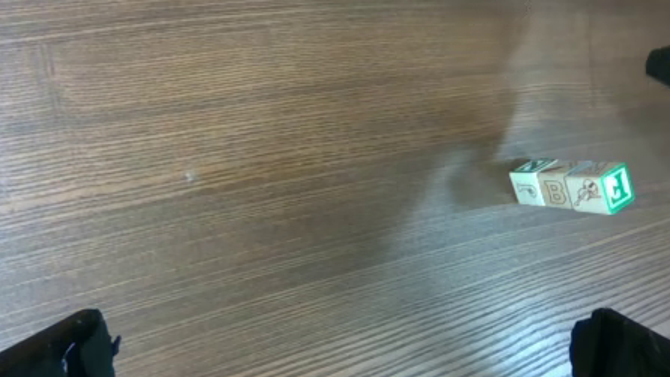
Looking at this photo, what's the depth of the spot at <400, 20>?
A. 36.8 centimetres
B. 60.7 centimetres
A
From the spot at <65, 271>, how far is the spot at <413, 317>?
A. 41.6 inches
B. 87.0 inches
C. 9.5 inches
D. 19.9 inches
C
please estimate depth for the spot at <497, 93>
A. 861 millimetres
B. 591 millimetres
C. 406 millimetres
C
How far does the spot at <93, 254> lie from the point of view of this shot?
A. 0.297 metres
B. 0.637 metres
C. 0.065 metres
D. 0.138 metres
A
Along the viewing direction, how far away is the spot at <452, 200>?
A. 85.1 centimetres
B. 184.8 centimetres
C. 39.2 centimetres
C
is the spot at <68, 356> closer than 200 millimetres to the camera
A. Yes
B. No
A
